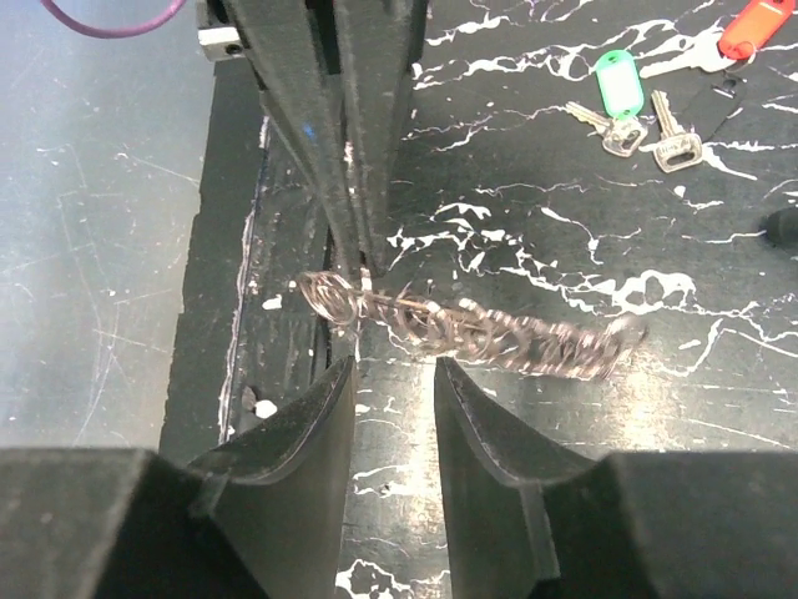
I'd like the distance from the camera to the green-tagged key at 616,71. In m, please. 0.308
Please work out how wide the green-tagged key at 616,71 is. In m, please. 0.023
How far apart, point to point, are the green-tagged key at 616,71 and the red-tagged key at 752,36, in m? 0.075
